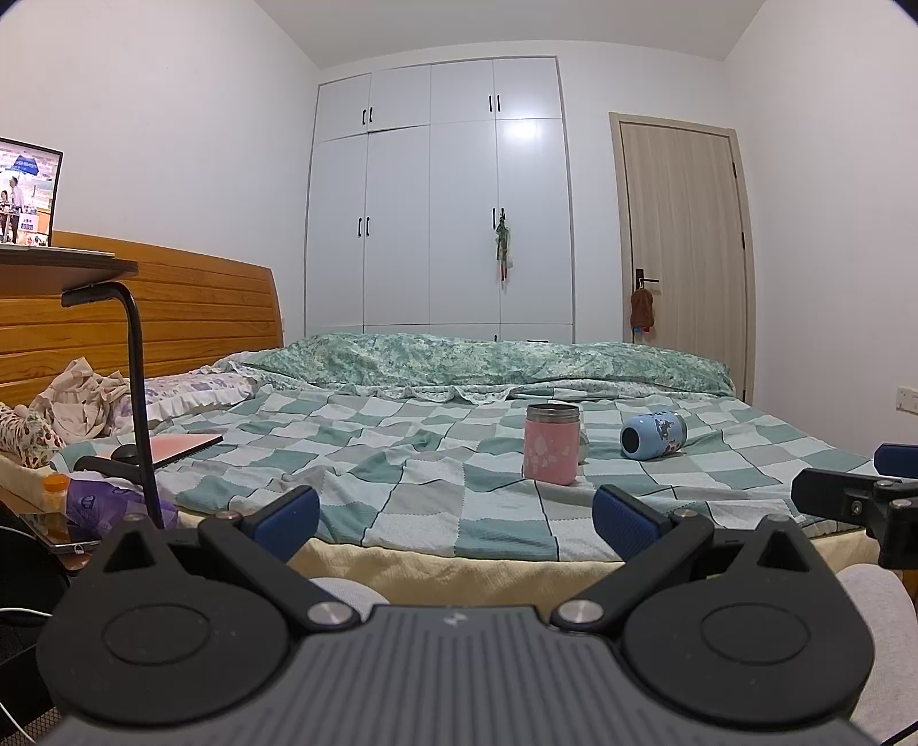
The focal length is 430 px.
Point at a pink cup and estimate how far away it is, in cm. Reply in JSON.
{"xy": [552, 426], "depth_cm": 57.1}
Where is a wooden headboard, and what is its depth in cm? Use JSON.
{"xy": [205, 309], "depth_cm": 161.2}
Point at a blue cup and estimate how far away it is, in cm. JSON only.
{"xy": [658, 434], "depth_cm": 66.9}
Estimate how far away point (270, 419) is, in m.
0.98
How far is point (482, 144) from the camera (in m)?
2.34
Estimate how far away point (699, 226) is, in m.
2.18
